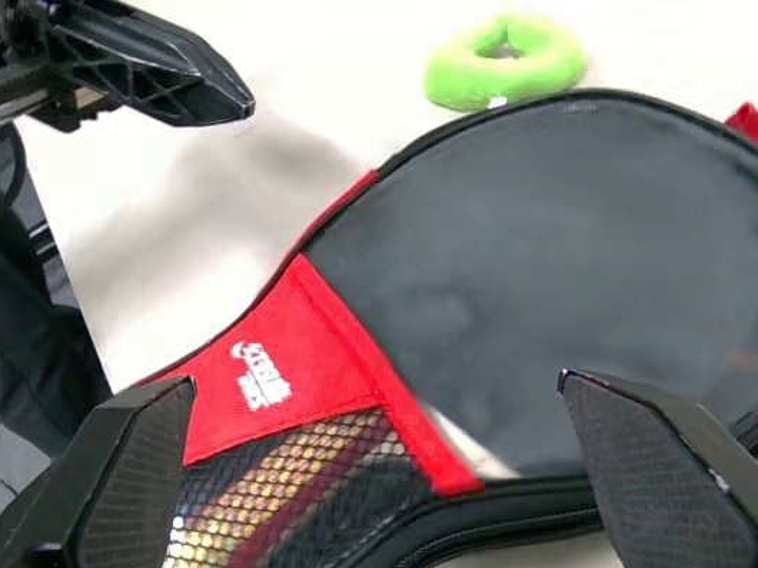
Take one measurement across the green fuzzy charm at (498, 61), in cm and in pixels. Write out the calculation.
Physical size ≈ 7.3 cm
Endpoints: (424, 79), (578, 42)
Size in the image = √((578 - 424)² + (79 - 42)²) = 158 px
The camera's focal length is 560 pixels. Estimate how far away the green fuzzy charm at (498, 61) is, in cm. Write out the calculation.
Distance from the camera = focal length × physical size / size in the image = 560 × 7.3 / 158 = 25.9 cm
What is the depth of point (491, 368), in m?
0.182
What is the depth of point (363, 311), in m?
0.206
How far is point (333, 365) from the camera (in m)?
0.188
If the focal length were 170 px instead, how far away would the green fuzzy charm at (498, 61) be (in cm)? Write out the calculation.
Distance from the camera = focal length × physical size / size in the image = 170 × 7.3 / 158 = 7.9 cm
